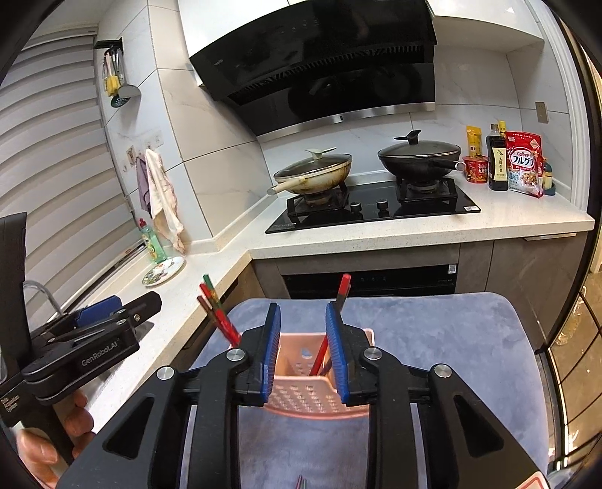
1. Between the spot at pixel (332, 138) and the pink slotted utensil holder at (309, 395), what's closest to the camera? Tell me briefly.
Should be the pink slotted utensil holder at (309, 395).
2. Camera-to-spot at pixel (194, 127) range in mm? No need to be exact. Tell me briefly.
Somewhere near 720 millimeters.
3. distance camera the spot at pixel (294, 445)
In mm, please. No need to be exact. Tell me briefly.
260 millimeters from the camera.
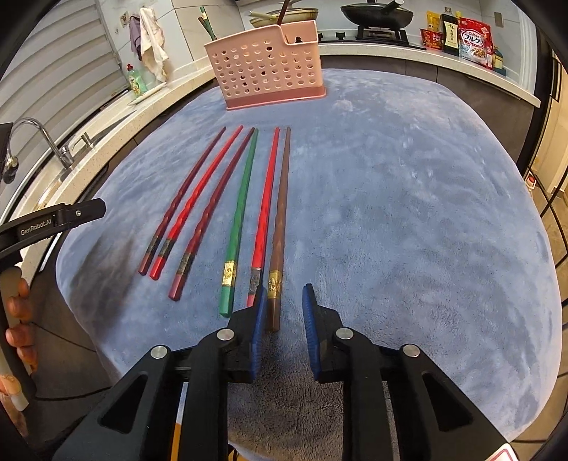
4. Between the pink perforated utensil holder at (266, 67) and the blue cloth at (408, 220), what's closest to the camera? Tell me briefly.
Should be the blue cloth.
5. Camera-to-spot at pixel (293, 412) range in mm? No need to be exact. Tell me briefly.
Somewhere near 93 millimeters.
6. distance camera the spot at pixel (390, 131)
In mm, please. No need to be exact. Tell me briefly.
224 millimeters from the camera.
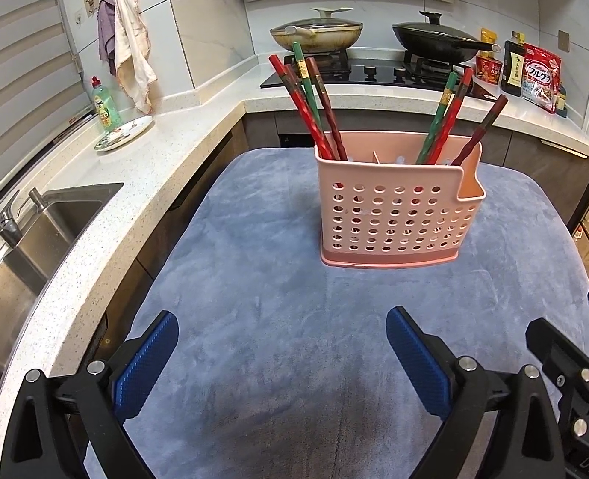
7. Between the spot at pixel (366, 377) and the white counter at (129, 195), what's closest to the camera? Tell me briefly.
Should be the spot at pixel (366, 377).
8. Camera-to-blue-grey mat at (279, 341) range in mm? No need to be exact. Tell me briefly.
Somewhere near 259 millimeters.
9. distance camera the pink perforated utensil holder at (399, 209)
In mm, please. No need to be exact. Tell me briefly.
239 millimeters from the camera.
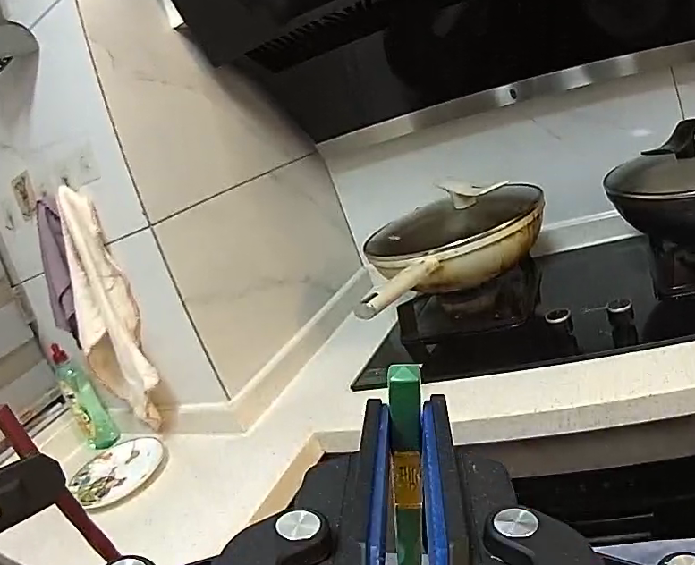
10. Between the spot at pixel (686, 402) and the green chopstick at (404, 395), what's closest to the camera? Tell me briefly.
Should be the green chopstick at (404, 395).
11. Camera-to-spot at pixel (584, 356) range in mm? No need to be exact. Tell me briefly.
Somewhere near 701 millimeters.
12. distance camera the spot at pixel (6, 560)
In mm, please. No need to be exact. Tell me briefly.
698 millimeters from the camera.
